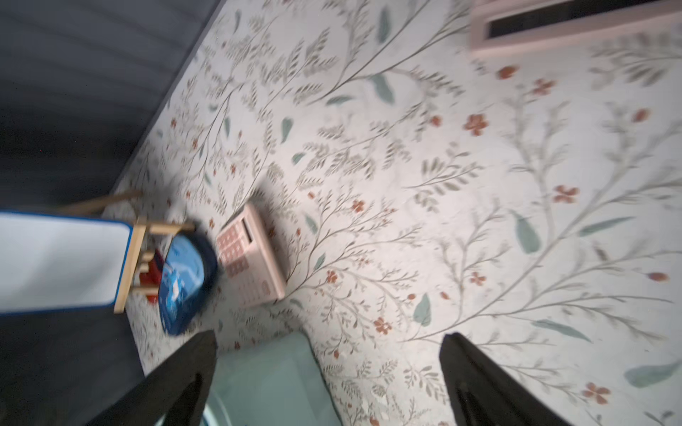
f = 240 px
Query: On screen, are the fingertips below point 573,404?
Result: no
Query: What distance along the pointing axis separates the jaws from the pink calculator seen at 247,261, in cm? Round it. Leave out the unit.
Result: 21
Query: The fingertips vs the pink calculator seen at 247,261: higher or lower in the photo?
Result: lower
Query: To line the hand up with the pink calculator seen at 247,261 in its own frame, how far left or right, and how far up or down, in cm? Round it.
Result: left: 12; down: 13
